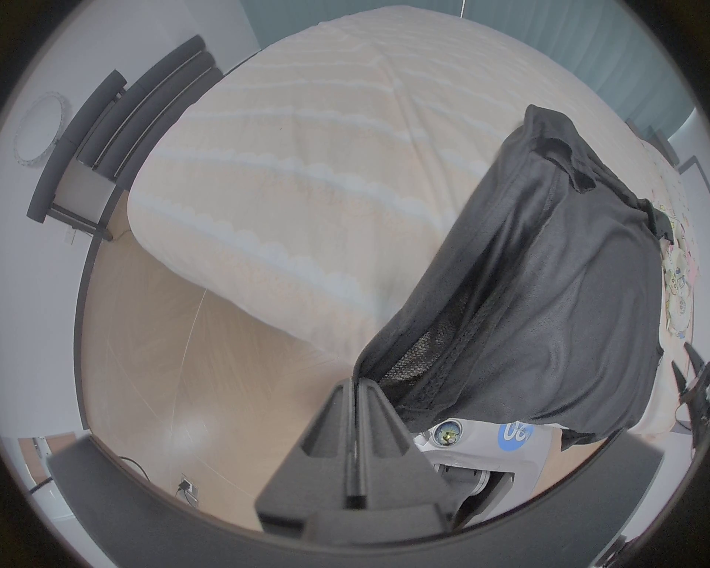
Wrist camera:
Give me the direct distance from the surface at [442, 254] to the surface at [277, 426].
Approx. 73.0 centimeters
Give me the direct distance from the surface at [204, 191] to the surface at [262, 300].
Approx. 13.8 centimeters
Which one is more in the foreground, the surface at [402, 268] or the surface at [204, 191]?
The surface at [402, 268]
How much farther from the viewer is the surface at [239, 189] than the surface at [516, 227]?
Approx. 2.6 centimeters
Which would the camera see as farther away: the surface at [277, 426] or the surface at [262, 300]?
The surface at [277, 426]
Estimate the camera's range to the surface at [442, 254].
Approx. 12.3 centimeters
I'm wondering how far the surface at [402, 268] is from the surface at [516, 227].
Approx. 10.4 centimeters
